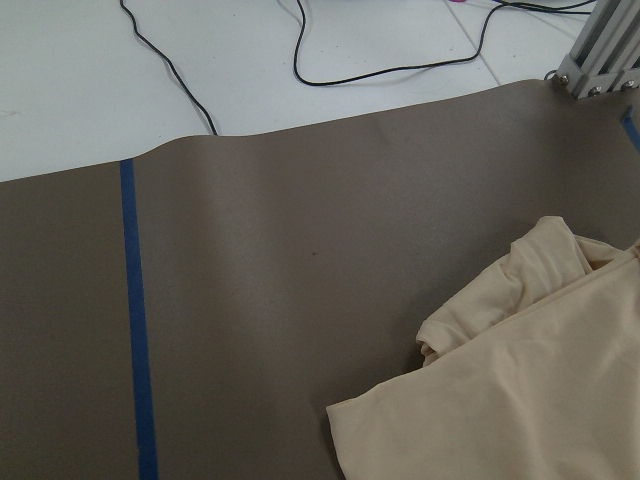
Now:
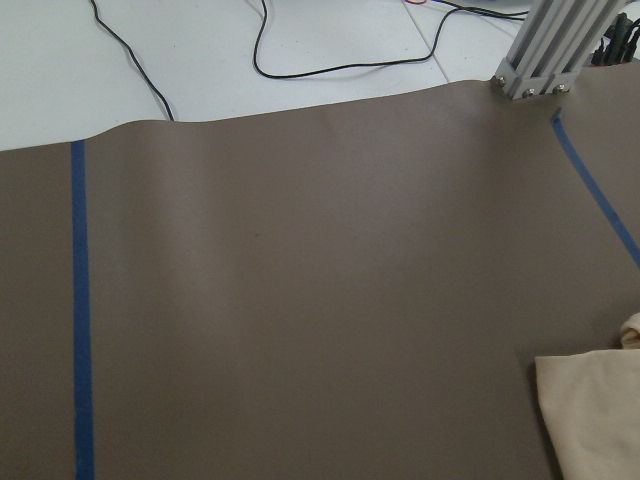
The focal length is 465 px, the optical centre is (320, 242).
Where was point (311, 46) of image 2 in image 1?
[352, 51]
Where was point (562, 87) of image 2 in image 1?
[631, 83]
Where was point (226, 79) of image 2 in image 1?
[267, 89]
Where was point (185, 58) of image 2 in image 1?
[225, 69]
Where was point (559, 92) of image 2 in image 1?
[628, 89]
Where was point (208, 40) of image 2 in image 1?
[247, 50]
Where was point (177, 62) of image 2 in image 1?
[217, 74]
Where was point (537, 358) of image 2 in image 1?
out of view
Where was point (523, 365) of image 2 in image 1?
out of view
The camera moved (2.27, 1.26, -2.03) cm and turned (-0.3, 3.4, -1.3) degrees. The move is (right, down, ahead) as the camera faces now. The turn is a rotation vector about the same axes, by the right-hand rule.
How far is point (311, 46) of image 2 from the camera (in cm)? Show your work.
Same point in image 1: (352, 51)
Lens distortion: small
With the camera's turn undone = (352, 51) rotated by (0.3, -3.4, 1.3) degrees = (329, 49)
Disparity in x = 329 - 311 = 18 px
Pixels from centre = 329 - 320 = 9 px
Depth = (focal length * move right - pixels from centre * move ahead) / disparity = (465 * 2.27 - 9 * (-2.03)) / 18 = (1055.55 - (-18.27)) / 18 = 1073.82 / 18 = 59.7 cm
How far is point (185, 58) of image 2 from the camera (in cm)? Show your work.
Same point in image 1: (225, 69)
Lens distortion: small
With the camera's turn undone = (225, 69) rotated by (0.3, -3.4, 1.3) degrees = (200, 61)
Disparity in x = 200 - 185 = 15 px
Pixels from centre = 200 - 320 = -120 px
Depth = (focal length * move right - pixels from centre * move ahead) / disparity = (465 * 2.27 - (-120) * (-2.03)) / 15 = (1055.55 - 243.6) / 15 = 811.95 / 15 = 54.1 cm
